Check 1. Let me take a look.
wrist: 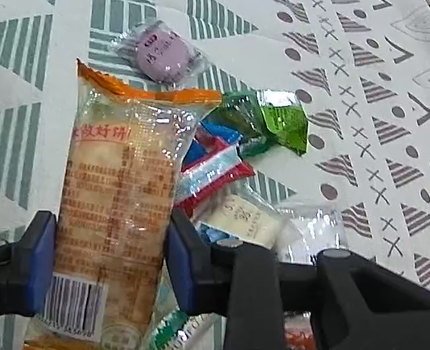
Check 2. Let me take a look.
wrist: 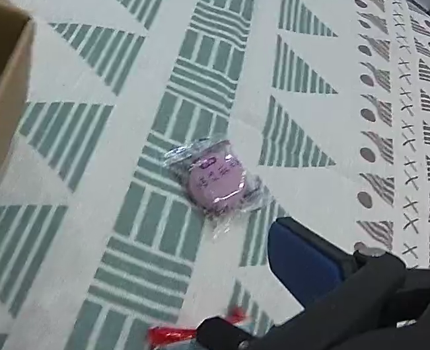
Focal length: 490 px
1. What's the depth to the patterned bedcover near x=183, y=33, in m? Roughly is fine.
0.38
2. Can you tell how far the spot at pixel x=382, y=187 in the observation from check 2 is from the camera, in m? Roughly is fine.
0.40
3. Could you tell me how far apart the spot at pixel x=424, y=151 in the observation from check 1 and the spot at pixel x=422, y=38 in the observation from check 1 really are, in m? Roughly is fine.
0.17
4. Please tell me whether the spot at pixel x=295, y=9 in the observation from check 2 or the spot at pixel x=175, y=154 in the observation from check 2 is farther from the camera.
spot at pixel x=295, y=9 in the observation from check 2
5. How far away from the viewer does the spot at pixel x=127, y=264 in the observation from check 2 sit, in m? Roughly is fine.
0.27
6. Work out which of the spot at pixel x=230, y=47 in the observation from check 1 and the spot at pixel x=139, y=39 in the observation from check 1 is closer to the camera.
spot at pixel x=139, y=39 in the observation from check 1
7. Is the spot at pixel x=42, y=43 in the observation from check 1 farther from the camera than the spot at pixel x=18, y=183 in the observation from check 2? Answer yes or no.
yes
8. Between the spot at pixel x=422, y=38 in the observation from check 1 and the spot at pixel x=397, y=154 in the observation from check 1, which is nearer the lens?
spot at pixel x=397, y=154 in the observation from check 1
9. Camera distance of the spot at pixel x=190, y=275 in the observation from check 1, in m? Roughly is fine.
0.11
